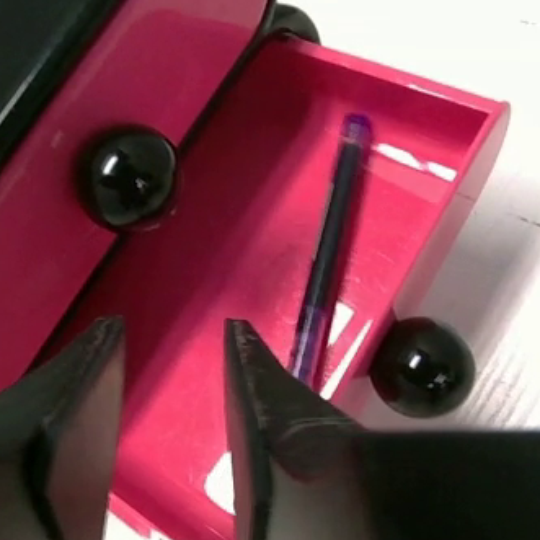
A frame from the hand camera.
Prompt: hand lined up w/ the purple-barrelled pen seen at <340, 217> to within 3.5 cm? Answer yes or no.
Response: No.

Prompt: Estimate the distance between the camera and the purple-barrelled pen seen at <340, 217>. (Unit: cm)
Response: Approx. 23.1 cm.

